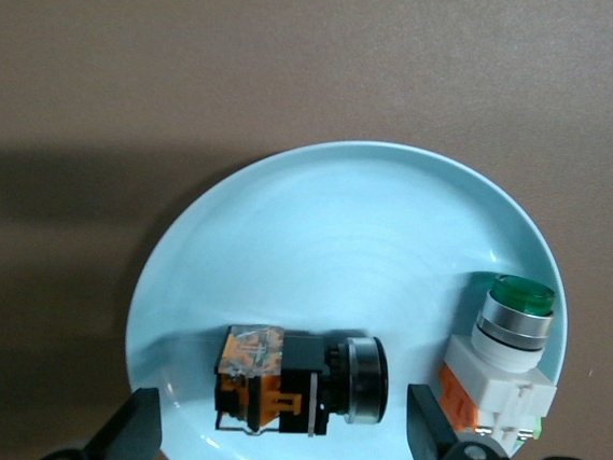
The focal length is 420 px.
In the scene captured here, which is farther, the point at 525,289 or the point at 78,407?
the point at 78,407

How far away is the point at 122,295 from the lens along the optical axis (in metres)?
0.182

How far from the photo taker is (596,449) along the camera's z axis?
8.49 inches

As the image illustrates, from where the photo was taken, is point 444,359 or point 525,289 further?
point 444,359

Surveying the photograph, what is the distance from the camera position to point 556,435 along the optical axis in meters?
0.212

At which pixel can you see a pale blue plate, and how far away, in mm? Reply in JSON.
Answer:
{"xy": [331, 233], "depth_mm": 176}

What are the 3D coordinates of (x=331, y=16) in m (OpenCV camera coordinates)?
(0.009, -0.079, 0.154)

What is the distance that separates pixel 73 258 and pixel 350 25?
145 mm

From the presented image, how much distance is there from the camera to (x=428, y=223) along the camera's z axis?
17.5 centimetres

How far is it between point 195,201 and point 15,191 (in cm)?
7.5

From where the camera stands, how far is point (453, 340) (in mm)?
188

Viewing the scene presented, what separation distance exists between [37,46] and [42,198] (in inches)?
2.23

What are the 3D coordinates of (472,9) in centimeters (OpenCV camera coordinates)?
(6.2, -8.3, 15.6)

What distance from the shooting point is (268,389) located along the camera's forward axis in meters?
0.158

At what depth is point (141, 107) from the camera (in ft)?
0.526

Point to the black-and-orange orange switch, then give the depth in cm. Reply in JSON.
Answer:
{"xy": [298, 381], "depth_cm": 15.7}

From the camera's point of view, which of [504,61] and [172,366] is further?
[172,366]

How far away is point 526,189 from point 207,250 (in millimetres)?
137

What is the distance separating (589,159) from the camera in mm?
173
